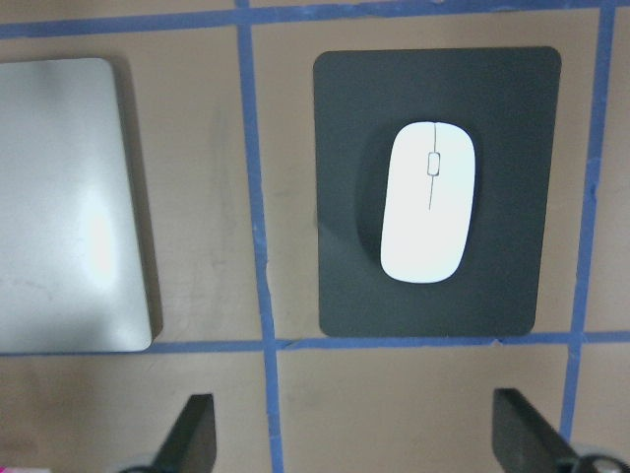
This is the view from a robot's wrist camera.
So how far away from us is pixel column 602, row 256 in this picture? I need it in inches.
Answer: 13.3 inches
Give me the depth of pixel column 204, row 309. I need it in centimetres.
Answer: 35.7 centimetres
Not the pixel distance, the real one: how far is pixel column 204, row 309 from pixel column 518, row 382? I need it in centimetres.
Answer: 25.6 centimetres
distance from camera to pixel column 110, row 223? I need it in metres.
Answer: 0.334 metres
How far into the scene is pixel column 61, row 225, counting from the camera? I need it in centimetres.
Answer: 33.5 centimetres
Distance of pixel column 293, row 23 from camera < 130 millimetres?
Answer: nope
